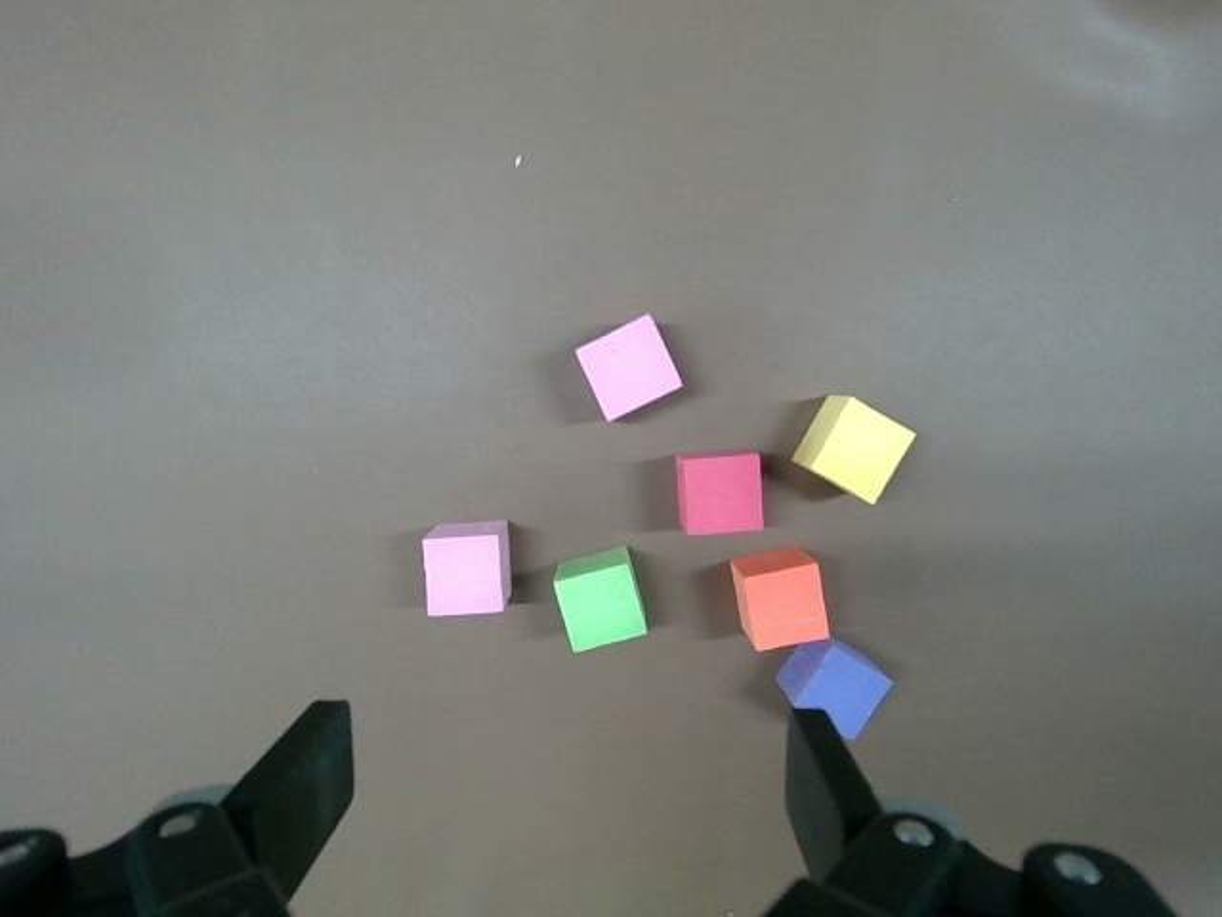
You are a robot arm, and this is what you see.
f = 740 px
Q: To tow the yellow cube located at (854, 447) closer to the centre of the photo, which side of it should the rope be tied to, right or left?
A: left
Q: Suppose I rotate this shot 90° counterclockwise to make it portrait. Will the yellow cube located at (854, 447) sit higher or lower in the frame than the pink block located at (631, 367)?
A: higher
